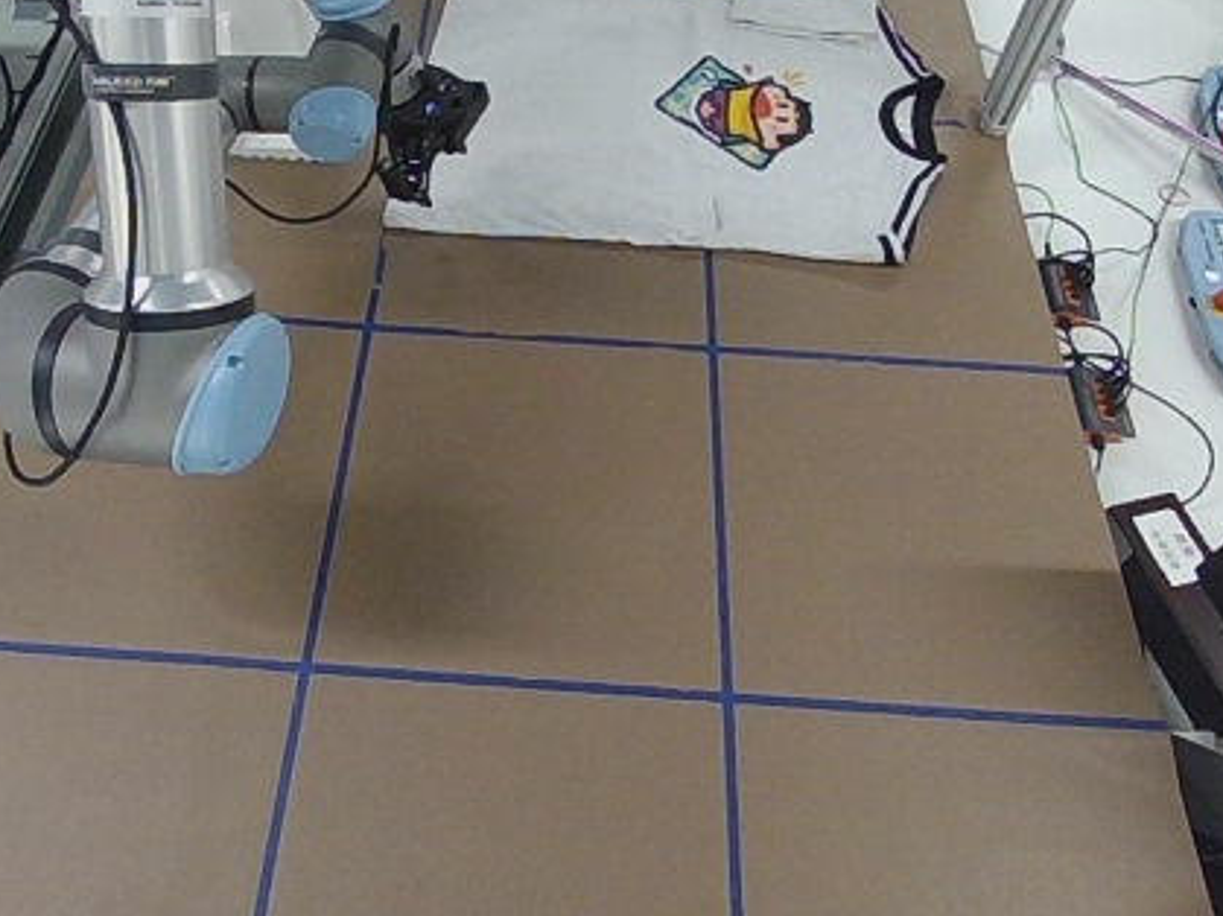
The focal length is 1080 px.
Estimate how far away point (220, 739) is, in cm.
98.2
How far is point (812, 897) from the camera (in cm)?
90.9
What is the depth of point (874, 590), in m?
1.066
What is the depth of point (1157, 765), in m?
0.967
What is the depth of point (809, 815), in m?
0.946
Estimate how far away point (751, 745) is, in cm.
98.0
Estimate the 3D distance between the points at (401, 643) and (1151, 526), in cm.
80.0
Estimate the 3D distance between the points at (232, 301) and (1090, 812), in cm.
85.1
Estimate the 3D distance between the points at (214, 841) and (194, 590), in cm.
23.7
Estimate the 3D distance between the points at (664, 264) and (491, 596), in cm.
47.4
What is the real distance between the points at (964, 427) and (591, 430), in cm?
40.9
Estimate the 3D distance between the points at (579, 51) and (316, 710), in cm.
97.1
